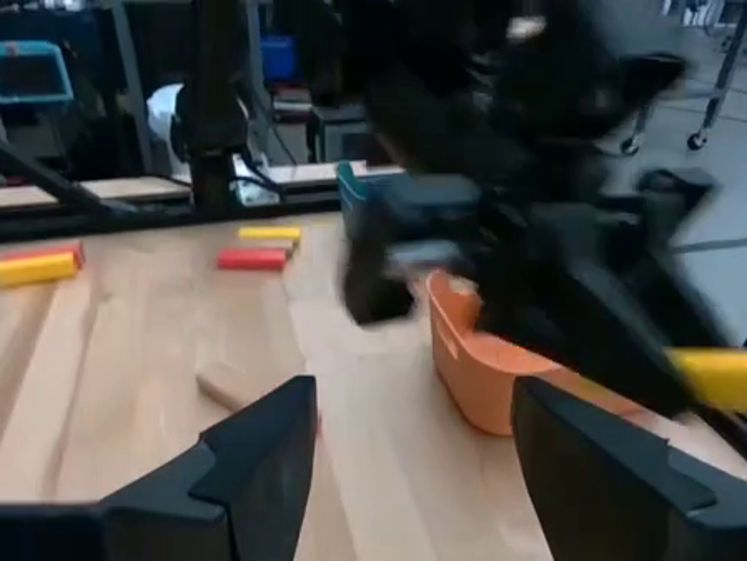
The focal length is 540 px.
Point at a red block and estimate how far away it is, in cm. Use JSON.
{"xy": [238, 258], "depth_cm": 60.2}
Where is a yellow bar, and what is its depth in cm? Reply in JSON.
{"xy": [50, 267], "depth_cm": 56.7}
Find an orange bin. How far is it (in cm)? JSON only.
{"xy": [478, 360], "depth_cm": 36.5}
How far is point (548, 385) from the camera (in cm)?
10.0
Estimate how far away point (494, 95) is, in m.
0.223
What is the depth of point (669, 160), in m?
3.355
